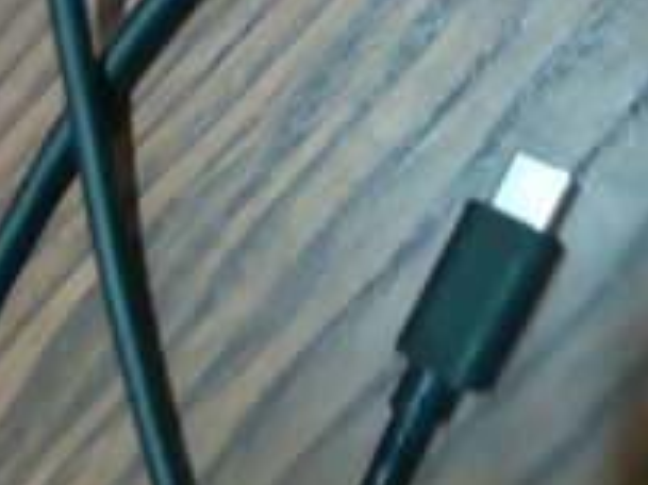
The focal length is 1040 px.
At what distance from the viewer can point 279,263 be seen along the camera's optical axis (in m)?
0.133

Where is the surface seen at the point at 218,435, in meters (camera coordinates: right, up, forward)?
(-0.013, -0.025, 0.133)

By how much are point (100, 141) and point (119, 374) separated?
30mm

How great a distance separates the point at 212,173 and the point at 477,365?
0.043 meters

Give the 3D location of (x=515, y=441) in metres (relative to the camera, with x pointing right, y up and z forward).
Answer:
(0.023, -0.024, 0.121)

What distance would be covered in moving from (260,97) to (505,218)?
0.037 metres

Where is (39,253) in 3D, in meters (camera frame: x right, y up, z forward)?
(-0.038, -0.002, 0.144)

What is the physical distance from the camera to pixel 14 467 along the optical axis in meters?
0.143

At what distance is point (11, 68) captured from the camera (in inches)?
5.84

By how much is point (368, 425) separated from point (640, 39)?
56mm

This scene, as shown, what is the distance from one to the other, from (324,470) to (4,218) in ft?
0.187

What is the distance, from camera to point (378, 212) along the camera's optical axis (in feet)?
0.425

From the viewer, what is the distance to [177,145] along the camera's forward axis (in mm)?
139

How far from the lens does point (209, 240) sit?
136 millimetres

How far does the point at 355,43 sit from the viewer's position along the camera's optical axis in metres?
0.133

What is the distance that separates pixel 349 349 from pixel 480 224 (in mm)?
23

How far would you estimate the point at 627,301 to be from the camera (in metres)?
0.119

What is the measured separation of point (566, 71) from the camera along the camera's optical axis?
0.124 m
